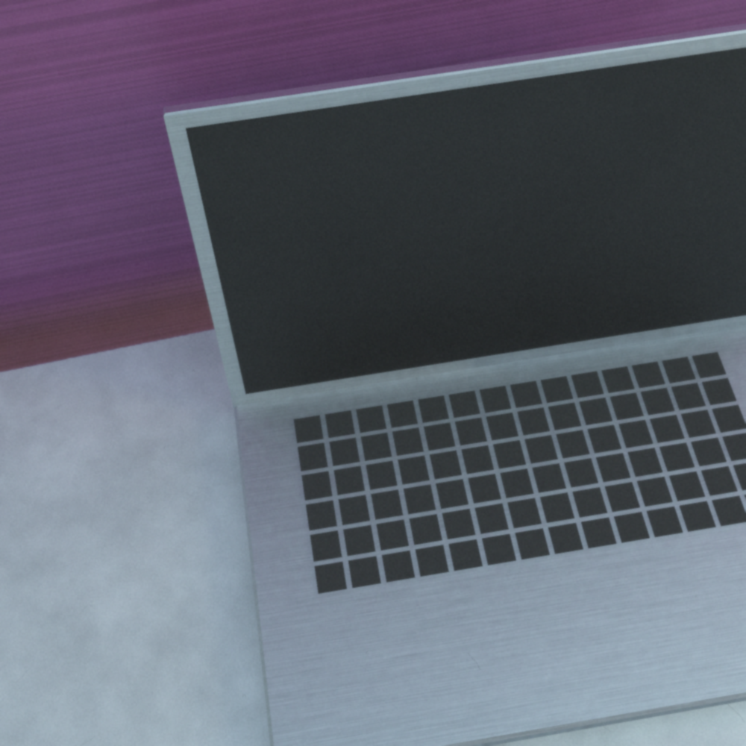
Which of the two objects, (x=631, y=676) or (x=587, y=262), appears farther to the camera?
(x=587, y=262)

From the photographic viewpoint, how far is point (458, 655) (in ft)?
1.90

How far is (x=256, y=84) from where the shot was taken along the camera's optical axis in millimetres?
593

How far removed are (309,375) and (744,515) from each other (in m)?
0.26

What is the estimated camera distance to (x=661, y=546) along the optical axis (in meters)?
0.61

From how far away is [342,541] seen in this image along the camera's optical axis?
0.62 metres

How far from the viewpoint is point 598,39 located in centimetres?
62.0

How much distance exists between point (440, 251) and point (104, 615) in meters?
0.28

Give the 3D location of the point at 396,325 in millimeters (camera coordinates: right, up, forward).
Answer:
(14, 28, 638)

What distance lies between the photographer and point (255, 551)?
615 millimetres

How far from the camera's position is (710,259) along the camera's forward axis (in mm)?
638

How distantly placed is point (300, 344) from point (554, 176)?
17.4 centimetres

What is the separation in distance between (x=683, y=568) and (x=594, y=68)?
272mm

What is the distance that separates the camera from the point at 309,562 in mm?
610

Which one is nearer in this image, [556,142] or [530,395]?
[556,142]

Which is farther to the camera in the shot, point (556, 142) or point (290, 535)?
point (290, 535)

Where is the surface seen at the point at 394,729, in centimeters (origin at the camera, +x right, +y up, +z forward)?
(1.1, -18.3, 56.0)
